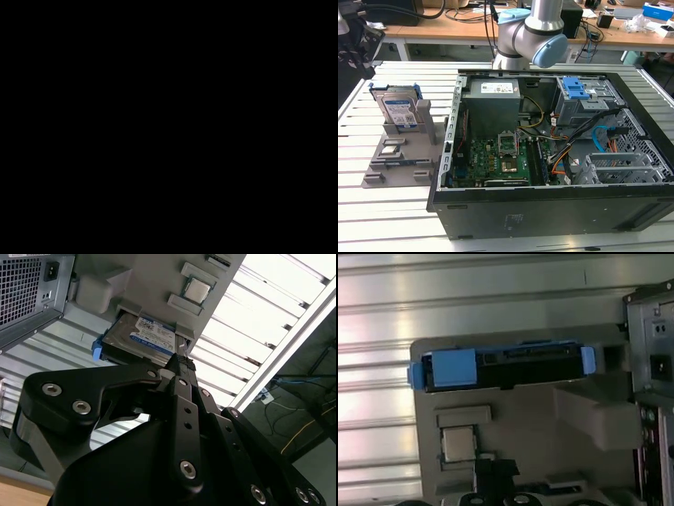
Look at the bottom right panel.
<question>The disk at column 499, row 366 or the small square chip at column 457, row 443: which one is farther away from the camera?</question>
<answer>small square chip</answer>
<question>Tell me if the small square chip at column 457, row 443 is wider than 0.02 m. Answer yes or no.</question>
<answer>yes</answer>
